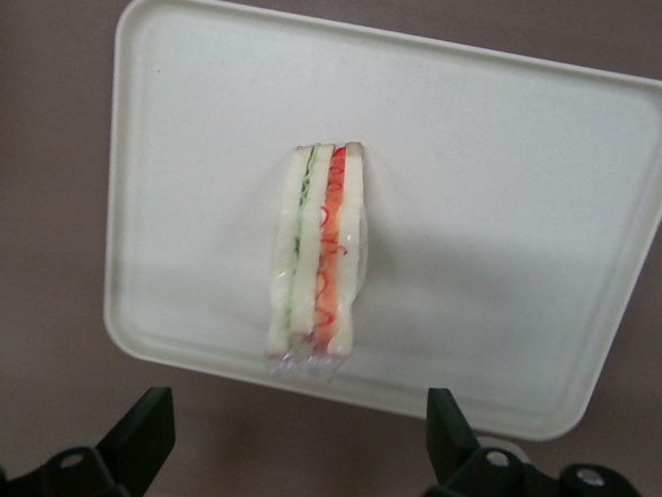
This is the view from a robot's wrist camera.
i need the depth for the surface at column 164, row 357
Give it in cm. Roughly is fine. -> Looks like 35 cm.
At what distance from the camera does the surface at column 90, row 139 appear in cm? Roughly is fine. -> Looks like 32 cm.
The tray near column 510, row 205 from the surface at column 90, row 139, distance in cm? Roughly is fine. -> My estimate is 31 cm.
